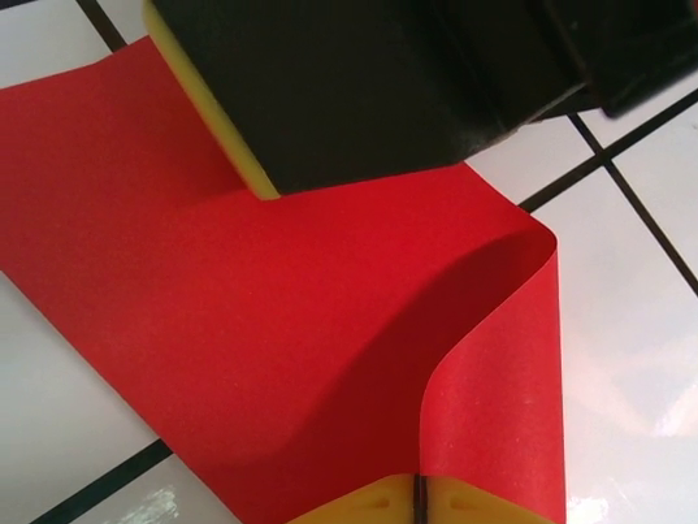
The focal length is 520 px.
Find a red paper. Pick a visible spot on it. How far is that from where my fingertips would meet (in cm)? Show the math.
Where the fingertips would meet: at (421, 502), depth ≈ 9.4 cm
Red paper: at (295, 337), depth ≈ 11.1 cm
Ahead = object depth − fingertip depth = 11.1 − 9.4 = 1.7 cm
Right of the fingertips ≈ -2.7 cm
Down from the fingertips ≈ -2.9 cm
Straight-line distance = √(ahead² + right² + down²) = √(1.7² + (-2.7)² + (-2.9)²) = 4.3 cm
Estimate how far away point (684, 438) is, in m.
0.137
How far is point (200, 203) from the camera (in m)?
0.111
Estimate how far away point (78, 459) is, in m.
0.095
